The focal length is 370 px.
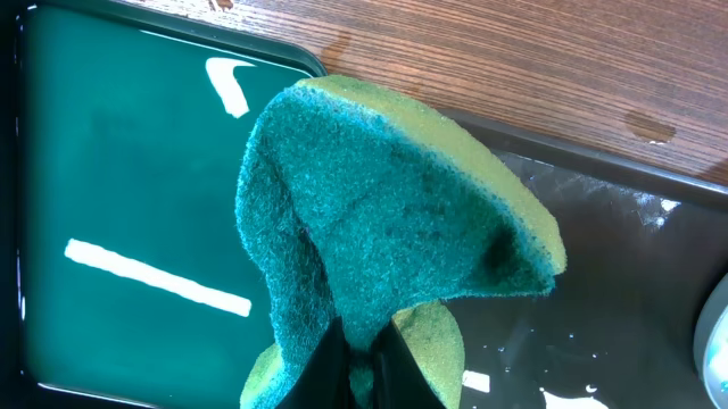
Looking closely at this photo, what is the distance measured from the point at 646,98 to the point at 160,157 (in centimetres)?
28.5

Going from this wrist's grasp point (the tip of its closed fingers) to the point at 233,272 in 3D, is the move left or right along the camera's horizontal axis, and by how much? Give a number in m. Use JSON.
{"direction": "left", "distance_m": 0.084}

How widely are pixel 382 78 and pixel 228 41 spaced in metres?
0.086

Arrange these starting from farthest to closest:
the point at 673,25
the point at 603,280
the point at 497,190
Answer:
the point at 603,280, the point at 673,25, the point at 497,190

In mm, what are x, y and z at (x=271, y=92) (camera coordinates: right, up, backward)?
(-53, 63, -207)

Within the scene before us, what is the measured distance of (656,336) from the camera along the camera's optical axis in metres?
0.247

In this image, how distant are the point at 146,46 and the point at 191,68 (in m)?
0.027

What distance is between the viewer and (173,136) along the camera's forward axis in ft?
0.703

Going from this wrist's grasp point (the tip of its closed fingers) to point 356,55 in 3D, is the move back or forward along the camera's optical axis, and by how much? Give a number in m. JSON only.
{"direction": "forward", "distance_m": 0.110}

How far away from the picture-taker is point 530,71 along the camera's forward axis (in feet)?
0.678

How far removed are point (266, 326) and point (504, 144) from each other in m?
0.190

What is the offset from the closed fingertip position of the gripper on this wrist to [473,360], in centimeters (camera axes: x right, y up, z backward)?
(7.6, -7.4, -15.8)

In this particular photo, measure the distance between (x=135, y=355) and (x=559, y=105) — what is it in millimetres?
319

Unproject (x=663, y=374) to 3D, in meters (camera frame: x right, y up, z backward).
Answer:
(0.208, -0.118, -0.255)

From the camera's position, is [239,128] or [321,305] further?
[239,128]

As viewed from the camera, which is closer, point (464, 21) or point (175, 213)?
point (464, 21)

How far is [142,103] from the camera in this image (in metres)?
0.210

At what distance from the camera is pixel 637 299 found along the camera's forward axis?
240 mm

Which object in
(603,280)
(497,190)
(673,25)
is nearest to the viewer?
(497,190)

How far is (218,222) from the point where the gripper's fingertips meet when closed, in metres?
0.162

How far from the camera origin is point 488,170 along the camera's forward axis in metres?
0.079

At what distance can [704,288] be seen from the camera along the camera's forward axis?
0.237 m

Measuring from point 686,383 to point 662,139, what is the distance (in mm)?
176

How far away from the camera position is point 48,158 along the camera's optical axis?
0.218m

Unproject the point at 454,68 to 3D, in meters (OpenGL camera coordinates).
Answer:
(0.050, 0.077, -0.207)

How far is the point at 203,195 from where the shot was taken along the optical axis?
0.224 m

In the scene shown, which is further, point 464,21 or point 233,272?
point 233,272
